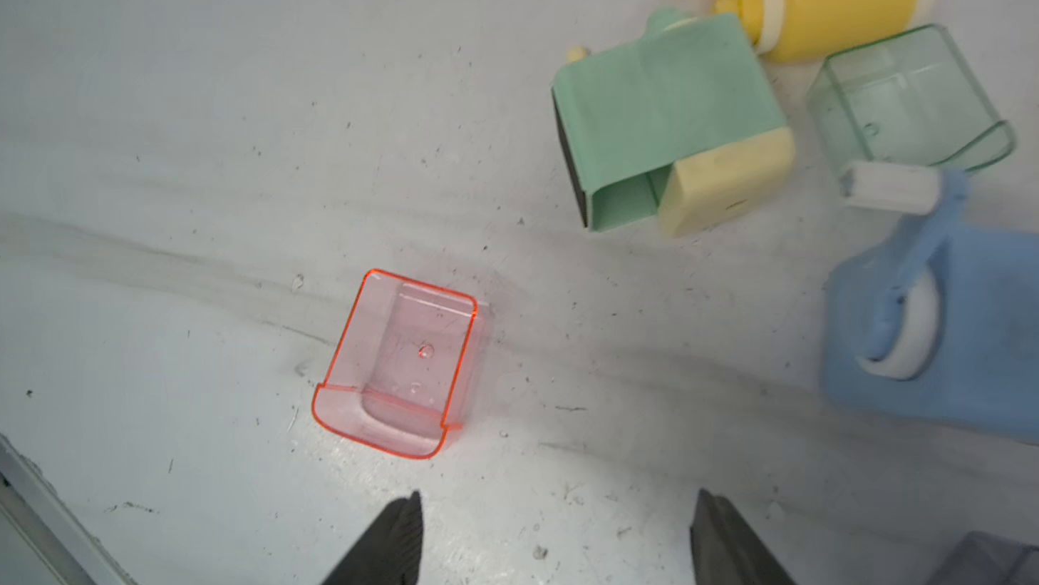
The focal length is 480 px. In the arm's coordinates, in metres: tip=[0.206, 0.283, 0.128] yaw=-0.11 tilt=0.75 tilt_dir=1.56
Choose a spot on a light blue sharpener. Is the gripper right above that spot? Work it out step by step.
Light blue sharpener: pixel (1035, 337)
Spot straight below the gripper: (585, 459)
Gap right in the image: about 0.121 m
Gap up in the image: about 0.037 m
Image right, in the arm's axes = (cos(yaw), sin(yaw)) = (cos(-0.11), sin(-0.11)) = (0.994, -0.110)
Image up, in the arm's axes = (-sin(yaw), cos(yaw)) = (0.110, 0.994)
Move = gap right * image right + gap up * image up = 0.121 * (0.994, -0.110) + 0.037 * (0.110, 0.994) = (0.124, 0.023) m
Goal = tip + move = (0.206, 0.283) + (0.124, 0.023) = (0.330, 0.306) m
Length of the move = sqrt(0.124^2 + 0.023^2) = 0.126 m
Lined up (within 0.02 m)? 0.126 >= 0.02, so no
